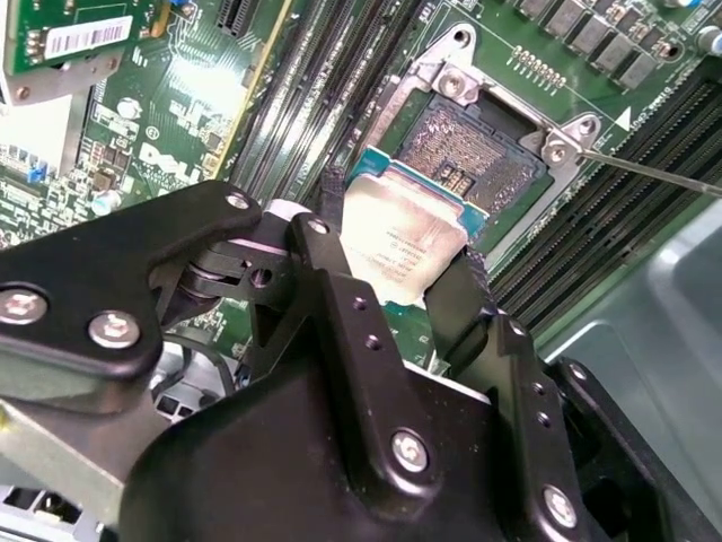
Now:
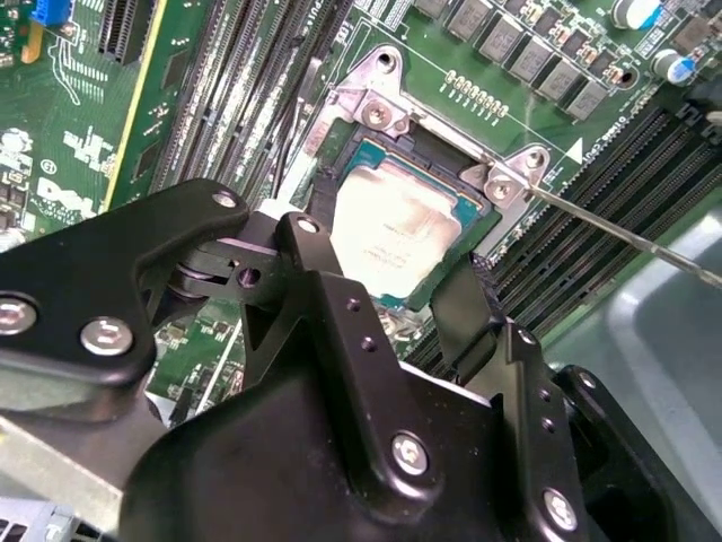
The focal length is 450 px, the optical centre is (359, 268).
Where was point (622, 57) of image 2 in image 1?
[669, 33]
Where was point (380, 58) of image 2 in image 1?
[456, 34]
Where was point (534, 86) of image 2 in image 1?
[590, 59]
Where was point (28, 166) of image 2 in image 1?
[134, 132]
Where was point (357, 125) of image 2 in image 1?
[432, 94]
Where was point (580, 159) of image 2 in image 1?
[627, 127]
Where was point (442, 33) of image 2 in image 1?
[512, 12]
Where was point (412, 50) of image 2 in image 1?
[485, 27]
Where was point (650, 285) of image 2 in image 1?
[687, 246]
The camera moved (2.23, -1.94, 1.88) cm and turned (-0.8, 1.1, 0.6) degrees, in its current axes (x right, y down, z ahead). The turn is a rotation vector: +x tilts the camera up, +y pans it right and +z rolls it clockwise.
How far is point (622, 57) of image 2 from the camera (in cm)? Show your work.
Match in image 1: (669, 33)
Lens distortion: small
Corrected for the turn = (669, 33) rotated by (0.8, -1.1, -0.6) degrees = (656, 25)
Disparity in x = 656 - 622 = 34 px
Pixels from centre = 656 - 359 = 297 px
Depth = (focal length * move right - pixels from centre * move ahead) / disparity = (450 * 2.23 - 297 * 1.88) / 34 = (1003.5 - 558.36) / 34 = 445.14 / 34 = 13.1 cm
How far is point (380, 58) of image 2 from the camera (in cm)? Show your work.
Match in image 1: (456, 34)
Lens distortion: small
Corrected for the turn = (456, 34) rotated by (0.8, -1.1, -0.6) degrees = (445, 26)
Disparity in x = 445 - 380 = 65 px
Pixels from centre = 445 - 359 = 86 px
Depth = (focal length * move right - pixels from centre * move ahead) / disparity = (450 * 2.23 - 86 * 1.88) / 65 = (1003.5 - 161.68) / 65 = 841.82 / 65 = 13.0 cm
